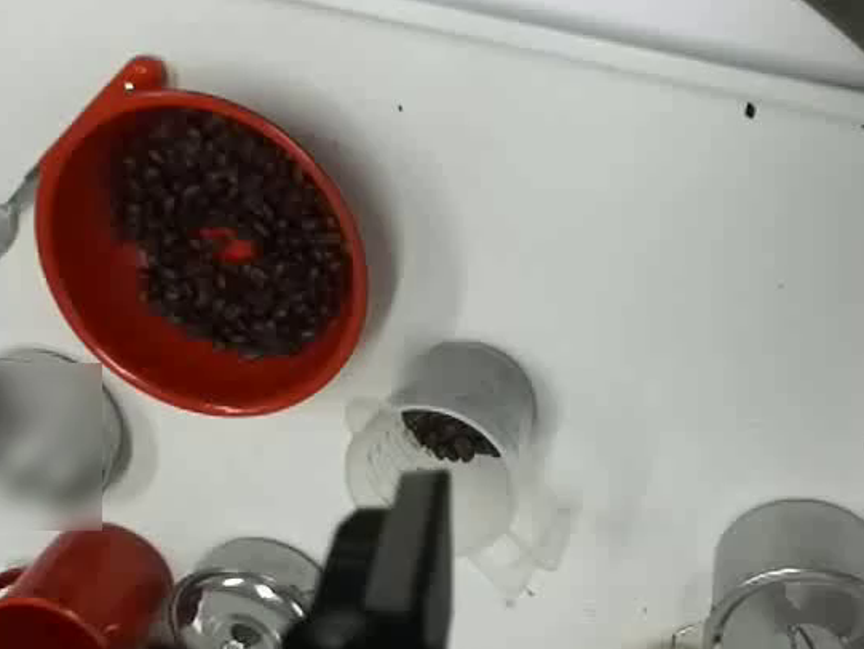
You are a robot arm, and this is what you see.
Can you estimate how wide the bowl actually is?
About 16.7 centimeters.
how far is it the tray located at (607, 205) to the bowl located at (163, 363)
About 24.3 centimeters.
